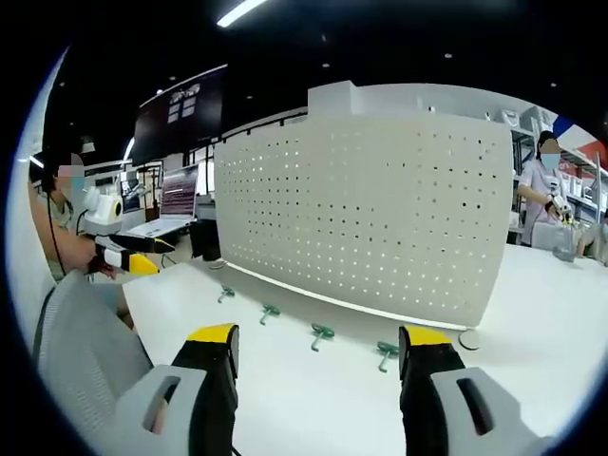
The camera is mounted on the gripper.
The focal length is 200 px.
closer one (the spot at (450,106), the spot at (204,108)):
spot at (204,108)
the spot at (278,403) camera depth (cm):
18
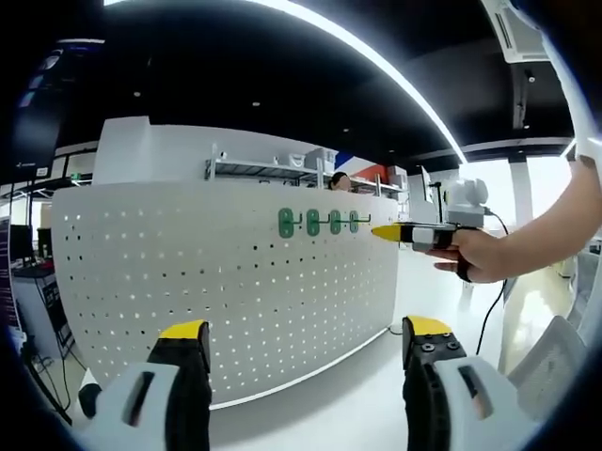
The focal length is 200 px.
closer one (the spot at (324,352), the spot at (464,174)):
spot at (324,352)
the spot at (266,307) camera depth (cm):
28
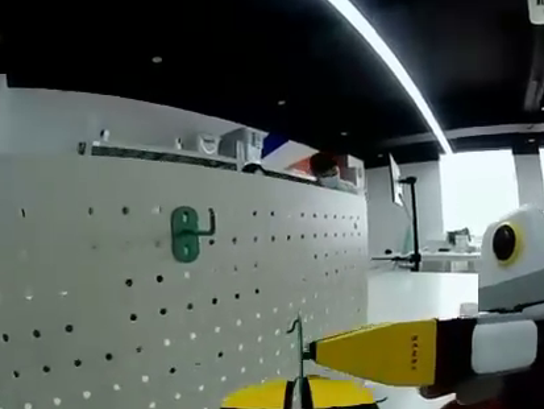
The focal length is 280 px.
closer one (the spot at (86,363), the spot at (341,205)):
spot at (86,363)
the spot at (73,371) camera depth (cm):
13
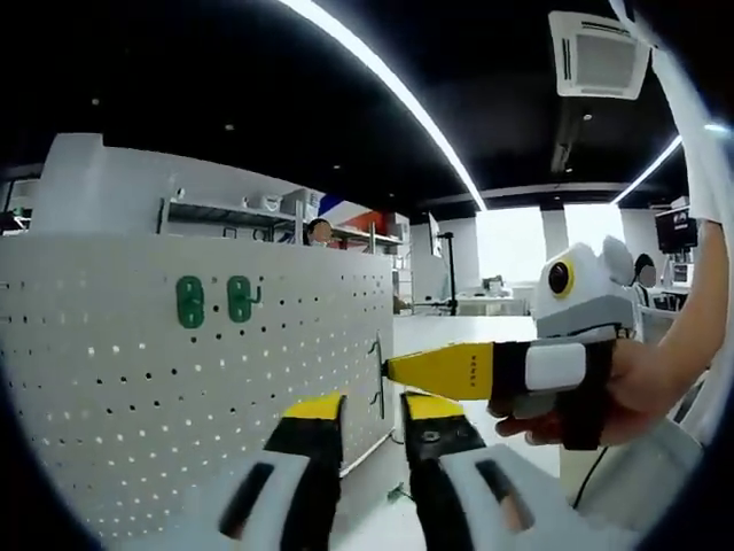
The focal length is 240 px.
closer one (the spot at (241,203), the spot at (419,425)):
spot at (419,425)
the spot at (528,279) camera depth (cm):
461
